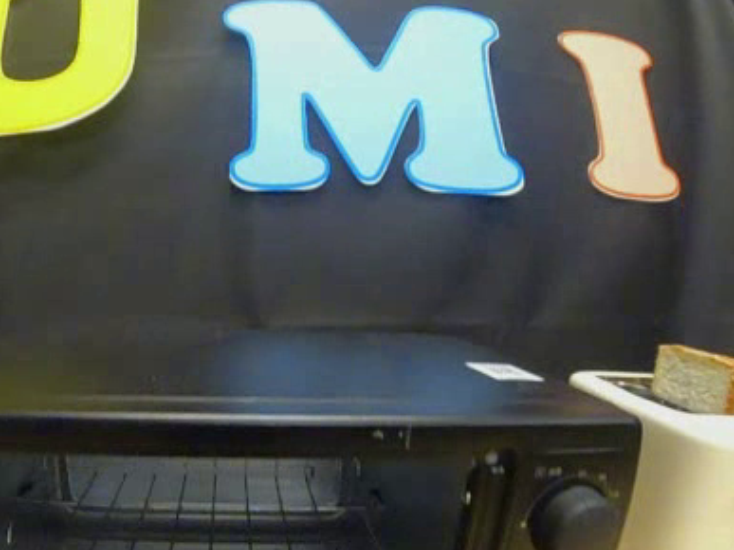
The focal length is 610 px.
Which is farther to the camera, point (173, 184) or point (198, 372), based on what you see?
point (173, 184)

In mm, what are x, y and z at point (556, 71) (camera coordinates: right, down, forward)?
(270, -326, 761)

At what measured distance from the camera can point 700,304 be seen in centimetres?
79.0

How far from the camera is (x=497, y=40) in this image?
0.743 metres

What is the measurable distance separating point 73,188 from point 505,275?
1.655ft

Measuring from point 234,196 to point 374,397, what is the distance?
468 mm

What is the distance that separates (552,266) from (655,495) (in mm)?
439

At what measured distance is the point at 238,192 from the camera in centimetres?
65.5

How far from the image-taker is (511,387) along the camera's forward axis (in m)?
0.277

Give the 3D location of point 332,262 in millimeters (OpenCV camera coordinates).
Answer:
(-37, -16, 675)

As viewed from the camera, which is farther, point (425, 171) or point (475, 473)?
point (425, 171)

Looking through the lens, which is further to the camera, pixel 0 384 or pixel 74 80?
pixel 74 80

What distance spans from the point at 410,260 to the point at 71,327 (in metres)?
0.386

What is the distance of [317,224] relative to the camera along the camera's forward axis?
0.673 meters

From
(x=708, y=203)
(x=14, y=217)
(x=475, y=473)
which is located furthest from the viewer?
(x=708, y=203)

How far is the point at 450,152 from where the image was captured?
712 mm

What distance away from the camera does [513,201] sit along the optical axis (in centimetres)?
73.1

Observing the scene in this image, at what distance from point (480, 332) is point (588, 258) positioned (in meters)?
0.191

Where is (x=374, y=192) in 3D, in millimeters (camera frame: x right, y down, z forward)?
(12, -107, 690)

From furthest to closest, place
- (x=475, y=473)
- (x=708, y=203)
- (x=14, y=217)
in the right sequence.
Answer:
(x=708, y=203) → (x=14, y=217) → (x=475, y=473)

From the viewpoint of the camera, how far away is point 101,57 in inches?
24.60

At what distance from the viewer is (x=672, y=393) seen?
452 mm

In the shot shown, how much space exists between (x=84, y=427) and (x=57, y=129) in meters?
0.554
